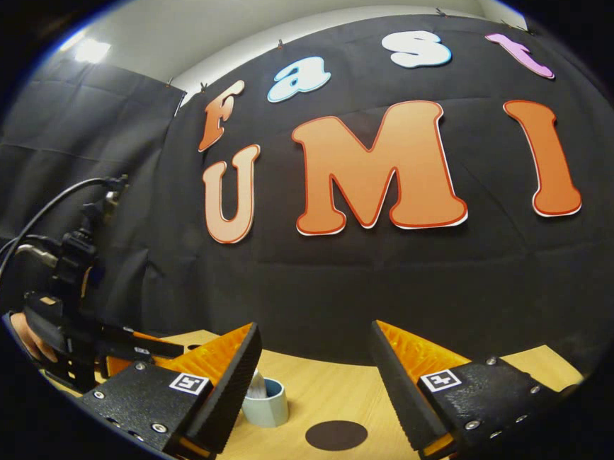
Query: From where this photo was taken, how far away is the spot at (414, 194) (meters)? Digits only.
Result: 0.392
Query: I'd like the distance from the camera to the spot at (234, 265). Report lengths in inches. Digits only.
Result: 25.5
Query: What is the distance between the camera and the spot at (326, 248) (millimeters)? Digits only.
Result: 493
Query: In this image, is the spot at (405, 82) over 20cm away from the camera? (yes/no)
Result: yes
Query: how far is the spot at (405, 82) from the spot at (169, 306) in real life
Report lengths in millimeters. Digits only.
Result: 1196
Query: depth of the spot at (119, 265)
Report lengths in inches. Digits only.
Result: 28.8
